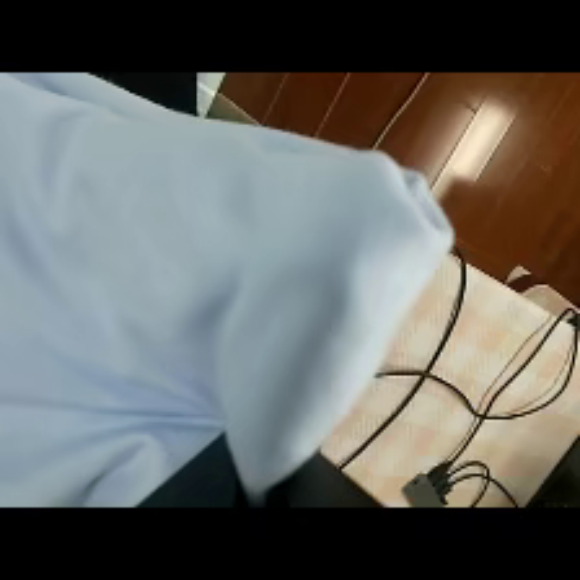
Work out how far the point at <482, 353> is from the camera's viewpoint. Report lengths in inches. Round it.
Around 28 inches.
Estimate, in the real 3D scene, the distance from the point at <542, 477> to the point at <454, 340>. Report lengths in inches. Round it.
It comes to 16 inches.
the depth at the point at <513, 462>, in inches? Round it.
About 34 inches.
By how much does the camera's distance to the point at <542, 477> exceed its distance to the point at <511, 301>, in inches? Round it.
It's 9 inches deeper.
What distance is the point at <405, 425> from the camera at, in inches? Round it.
I'd say 27 inches.
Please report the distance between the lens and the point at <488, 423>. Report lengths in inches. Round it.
Roughly 30 inches.
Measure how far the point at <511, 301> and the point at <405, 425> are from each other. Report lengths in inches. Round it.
I'd say 7 inches.
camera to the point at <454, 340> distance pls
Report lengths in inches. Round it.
About 26 inches from the camera.
